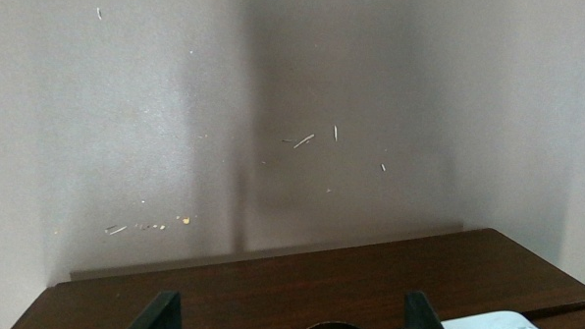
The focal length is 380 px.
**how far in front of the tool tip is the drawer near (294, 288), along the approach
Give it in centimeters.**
7.4

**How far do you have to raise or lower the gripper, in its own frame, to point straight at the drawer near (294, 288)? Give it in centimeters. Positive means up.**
-2.6

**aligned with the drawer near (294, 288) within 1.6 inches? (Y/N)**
Y

